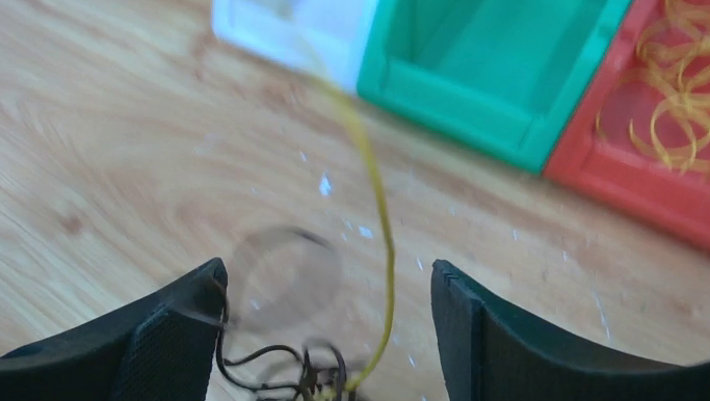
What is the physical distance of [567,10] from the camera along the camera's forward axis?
0.333m

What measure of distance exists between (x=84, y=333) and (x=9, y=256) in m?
0.275

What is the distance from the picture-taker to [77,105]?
343 mm

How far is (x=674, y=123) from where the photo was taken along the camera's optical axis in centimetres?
26.7

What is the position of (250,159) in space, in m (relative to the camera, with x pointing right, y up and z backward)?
(-0.072, 0.028, -0.305)

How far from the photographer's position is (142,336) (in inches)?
3.29

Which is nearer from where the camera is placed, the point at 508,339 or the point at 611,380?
the point at 611,380

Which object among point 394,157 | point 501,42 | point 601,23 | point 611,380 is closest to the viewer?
point 611,380

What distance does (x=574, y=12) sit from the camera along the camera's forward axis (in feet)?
1.086

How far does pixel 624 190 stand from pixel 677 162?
59mm

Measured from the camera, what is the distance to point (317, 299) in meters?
0.259

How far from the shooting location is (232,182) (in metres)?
0.299

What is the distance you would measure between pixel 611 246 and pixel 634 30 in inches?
4.56

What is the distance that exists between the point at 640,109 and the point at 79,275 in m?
0.371

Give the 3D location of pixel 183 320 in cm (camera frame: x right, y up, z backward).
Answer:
(-4.1, -2.9, -10.4)

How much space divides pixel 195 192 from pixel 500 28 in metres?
0.248

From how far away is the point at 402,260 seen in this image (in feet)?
0.868

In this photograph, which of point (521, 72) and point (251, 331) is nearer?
point (251, 331)

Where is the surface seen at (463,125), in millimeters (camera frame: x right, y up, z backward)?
(62, 43, -261)

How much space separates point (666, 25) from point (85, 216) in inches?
16.13

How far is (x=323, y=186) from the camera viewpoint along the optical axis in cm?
29.1

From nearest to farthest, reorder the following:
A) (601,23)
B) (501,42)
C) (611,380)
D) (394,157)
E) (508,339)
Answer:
(611,380), (508,339), (601,23), (394,157), (501,42)

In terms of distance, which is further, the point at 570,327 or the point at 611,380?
the point at 570,327
